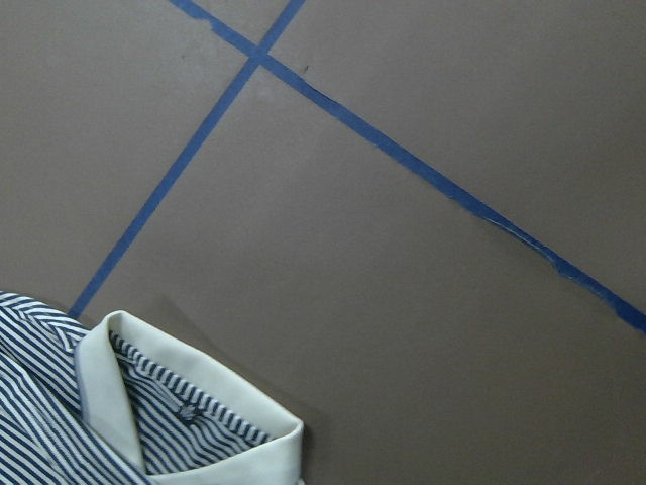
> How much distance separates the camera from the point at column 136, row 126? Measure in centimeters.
~36.7 centimeters.
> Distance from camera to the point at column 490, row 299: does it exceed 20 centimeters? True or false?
True.
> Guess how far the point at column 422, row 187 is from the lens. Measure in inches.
~12.3 inches.
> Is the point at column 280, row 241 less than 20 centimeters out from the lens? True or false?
False.
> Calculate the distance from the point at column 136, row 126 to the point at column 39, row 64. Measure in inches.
~4.5 inches.
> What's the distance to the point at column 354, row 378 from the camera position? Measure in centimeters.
~31.1 centimeters.
